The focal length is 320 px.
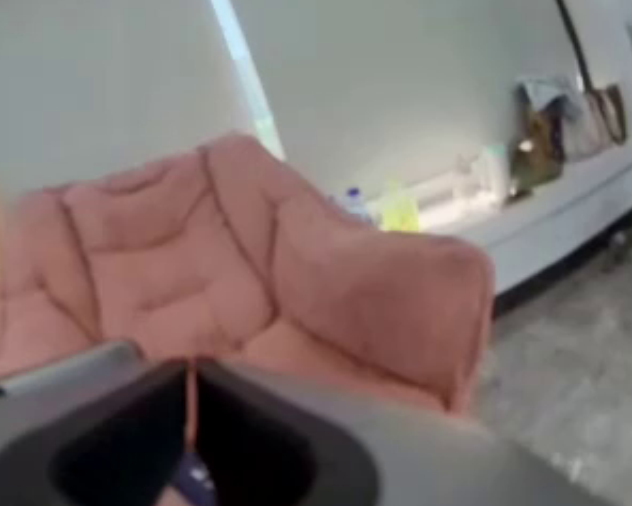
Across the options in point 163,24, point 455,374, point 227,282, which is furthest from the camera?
point 163,24

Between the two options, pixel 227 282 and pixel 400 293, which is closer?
pixel 400 293

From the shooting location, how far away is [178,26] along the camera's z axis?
81.2cm

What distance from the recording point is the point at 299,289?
0.518 metres

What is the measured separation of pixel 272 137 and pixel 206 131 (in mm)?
212

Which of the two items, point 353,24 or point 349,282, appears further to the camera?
point 353,24

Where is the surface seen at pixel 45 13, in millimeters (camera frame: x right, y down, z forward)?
(-878, -852, 652)

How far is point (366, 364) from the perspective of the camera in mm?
419

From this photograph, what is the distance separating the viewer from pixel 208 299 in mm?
606

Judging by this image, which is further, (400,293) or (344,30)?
(344,30)

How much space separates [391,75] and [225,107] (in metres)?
0.580

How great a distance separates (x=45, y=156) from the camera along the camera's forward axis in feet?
2.549

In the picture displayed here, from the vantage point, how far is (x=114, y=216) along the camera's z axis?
1.898ft

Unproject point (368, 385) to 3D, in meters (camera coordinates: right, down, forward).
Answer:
(0.068, 0.158, 0.402)

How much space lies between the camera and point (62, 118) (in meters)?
0.766

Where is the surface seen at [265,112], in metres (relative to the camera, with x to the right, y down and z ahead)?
(-0.138, -0.442, 0.953)

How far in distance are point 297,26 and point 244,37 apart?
0.601ft

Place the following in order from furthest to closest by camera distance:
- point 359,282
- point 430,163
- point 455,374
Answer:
point 430,163
point 359,282
point 455,374

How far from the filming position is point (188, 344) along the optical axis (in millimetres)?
547

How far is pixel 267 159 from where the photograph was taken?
68.6cm

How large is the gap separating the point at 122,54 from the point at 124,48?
2.4 cm

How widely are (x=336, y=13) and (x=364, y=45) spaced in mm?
143

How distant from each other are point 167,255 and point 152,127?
50.8 centimetres
